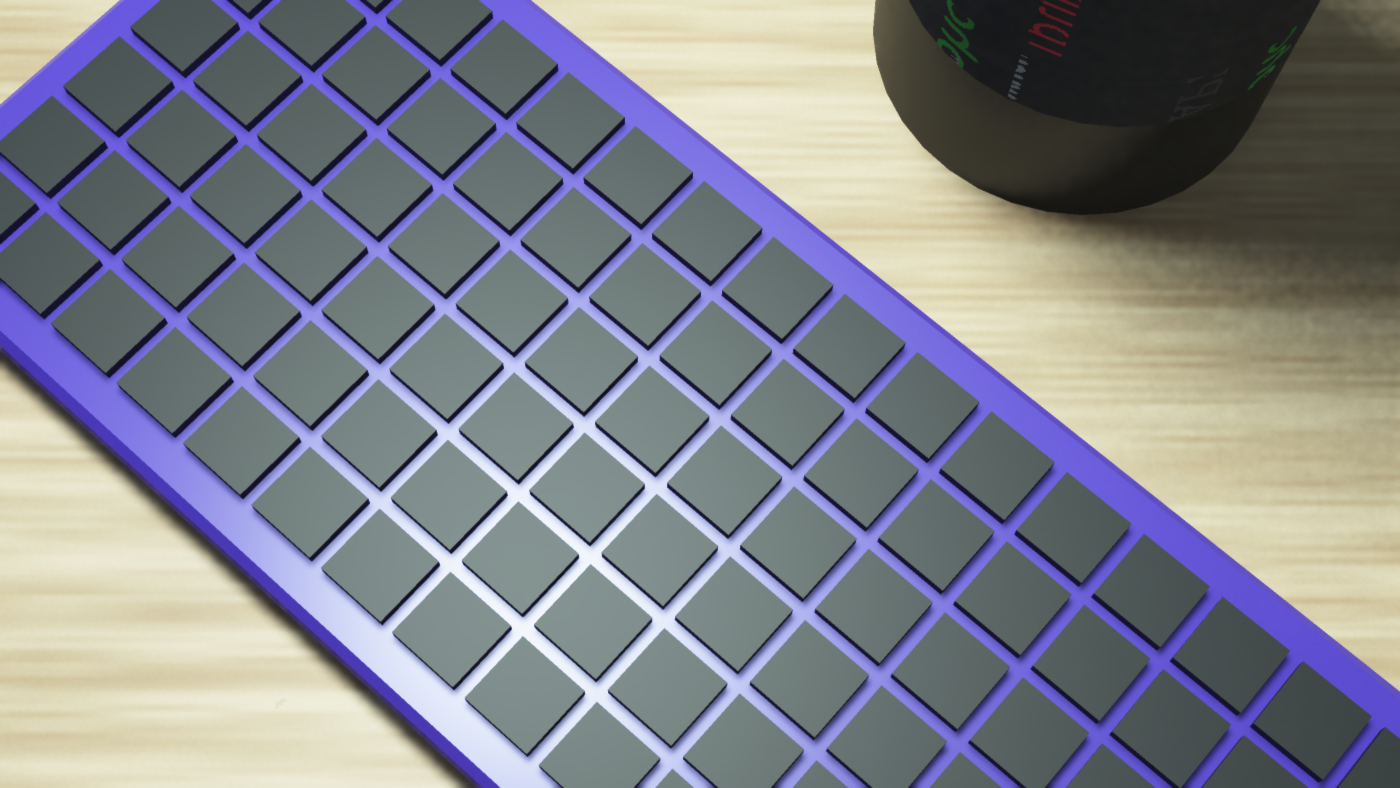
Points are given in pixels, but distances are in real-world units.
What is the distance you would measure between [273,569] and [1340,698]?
0.20m

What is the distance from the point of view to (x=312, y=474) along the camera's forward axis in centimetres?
41.1

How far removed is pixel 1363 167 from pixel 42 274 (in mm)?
280

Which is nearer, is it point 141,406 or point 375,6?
point 141,406

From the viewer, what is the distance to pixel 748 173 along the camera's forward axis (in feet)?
1.45

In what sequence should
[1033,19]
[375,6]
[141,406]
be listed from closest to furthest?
[1033,19]
[141,406]
[375,6]

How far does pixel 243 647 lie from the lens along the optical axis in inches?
16.36

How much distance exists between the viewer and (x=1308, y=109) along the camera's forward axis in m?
0.46

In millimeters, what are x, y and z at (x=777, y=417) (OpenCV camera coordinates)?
(15, 5, 417)

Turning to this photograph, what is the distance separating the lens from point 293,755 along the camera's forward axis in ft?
1.34

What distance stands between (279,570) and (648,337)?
3.37 inches

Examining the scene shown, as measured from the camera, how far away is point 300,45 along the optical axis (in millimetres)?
444

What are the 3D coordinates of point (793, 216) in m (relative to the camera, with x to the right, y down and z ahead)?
(0.019, -0.037, 0.436)

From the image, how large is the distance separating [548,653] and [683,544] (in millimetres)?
33

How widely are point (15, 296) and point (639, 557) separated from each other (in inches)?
5.44

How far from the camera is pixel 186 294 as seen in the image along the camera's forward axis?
16.68 inches

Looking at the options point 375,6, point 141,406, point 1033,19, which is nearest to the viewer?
point 1033,19

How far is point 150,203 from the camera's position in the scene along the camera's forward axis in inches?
16.95

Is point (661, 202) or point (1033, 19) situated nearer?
point (1033, 19)

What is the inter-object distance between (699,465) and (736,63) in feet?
0.33

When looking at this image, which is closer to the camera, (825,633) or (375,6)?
(825,633)

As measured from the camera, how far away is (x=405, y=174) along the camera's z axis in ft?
1.42

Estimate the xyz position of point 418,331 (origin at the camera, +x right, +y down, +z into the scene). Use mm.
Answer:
(-57, -13, 425)
